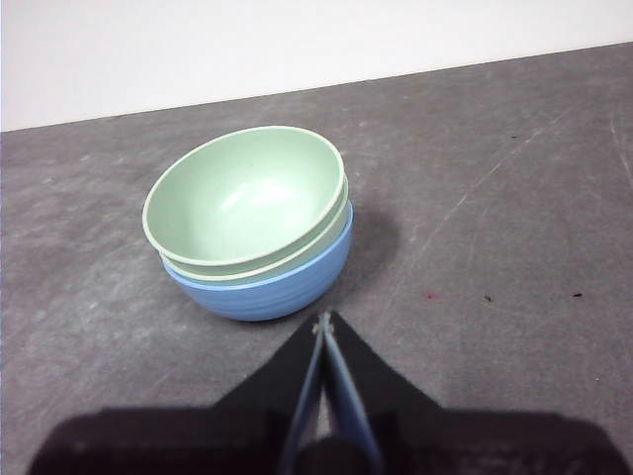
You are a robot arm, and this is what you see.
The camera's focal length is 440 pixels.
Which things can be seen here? There are nested bowls, a dark grey surface and part of a black gripper.
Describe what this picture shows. Pale green bowls sit tilted inside a blue one on a scuffed dark grey surface, with a dark gripper pointing toward them from the bottom of the view.
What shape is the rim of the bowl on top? The rim is round.
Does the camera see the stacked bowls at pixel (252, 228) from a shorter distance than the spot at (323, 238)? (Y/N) N
